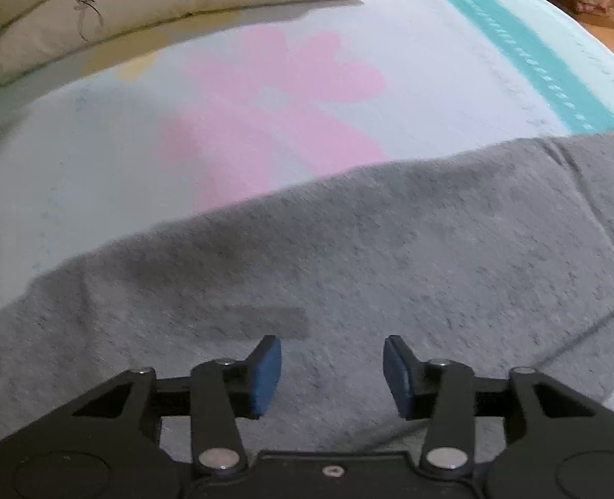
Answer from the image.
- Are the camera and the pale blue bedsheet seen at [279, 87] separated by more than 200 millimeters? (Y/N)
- Y
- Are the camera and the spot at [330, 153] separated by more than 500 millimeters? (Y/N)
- N
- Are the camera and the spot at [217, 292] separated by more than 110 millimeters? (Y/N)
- Y
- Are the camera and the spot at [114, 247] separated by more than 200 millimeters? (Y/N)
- Y
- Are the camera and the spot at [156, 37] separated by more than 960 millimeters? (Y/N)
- N
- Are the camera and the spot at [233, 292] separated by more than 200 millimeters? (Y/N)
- Y
